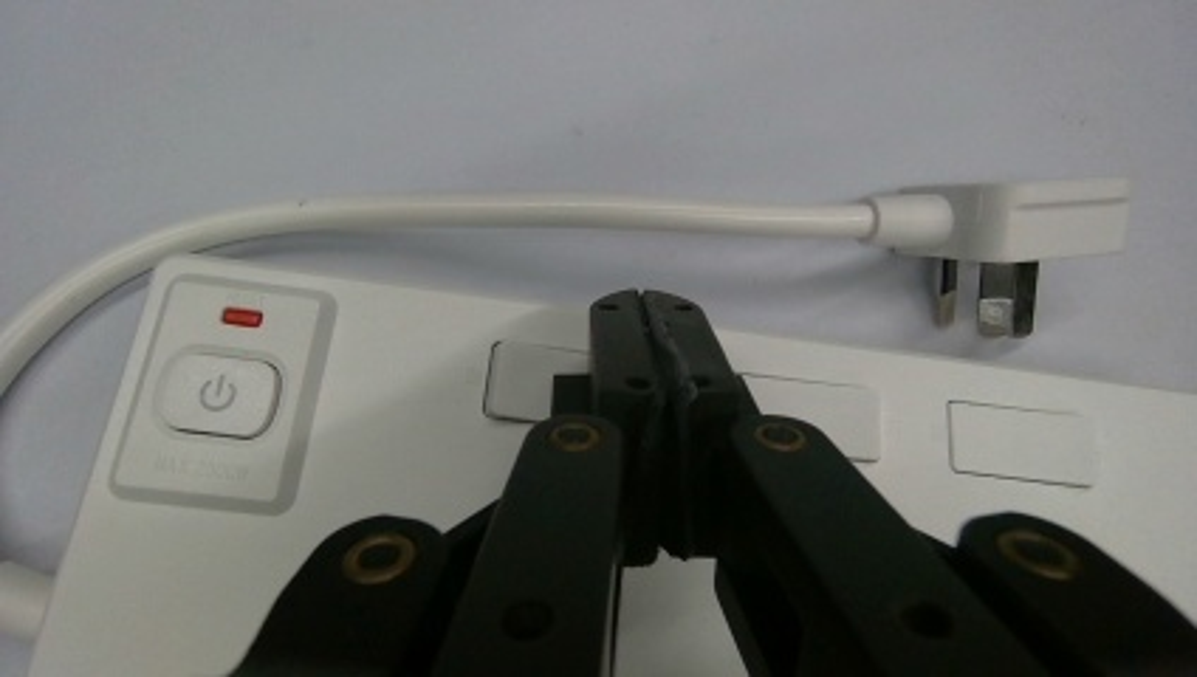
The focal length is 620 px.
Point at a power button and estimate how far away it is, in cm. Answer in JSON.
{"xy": [218, 390], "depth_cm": 10.2}
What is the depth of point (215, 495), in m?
0.099
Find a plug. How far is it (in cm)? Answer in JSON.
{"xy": [1031, 221], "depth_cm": 12.0}
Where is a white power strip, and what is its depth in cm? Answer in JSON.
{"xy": [359, 385], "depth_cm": 10.7}
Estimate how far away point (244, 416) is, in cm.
10.2
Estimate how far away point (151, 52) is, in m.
0.145
